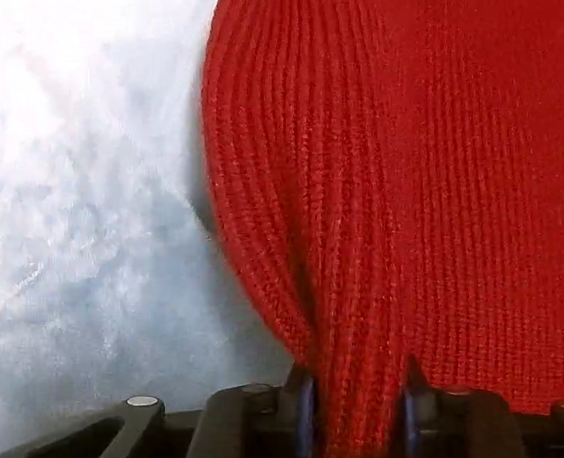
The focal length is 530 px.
Query: Is the distance from the camera to the spot at (105, 188) smaller than the distance from the camera to the spot at (293, 320)? (Y/N)
Result: N
Query: Is the distance from the camera to the spot at (310, 320) smaller than the distance from the camera to the spot at (517, 209)? (Y/N)
Result: Y
Query: Is the distance from the camera to the spot at (346, 254) smaller than the distance from the camera to the spot at (66, 43)? (Y/N)
Result: Y
Query: Find the distance between the spot at (127, 186) and the camera. Round it.
Result: 22 cm
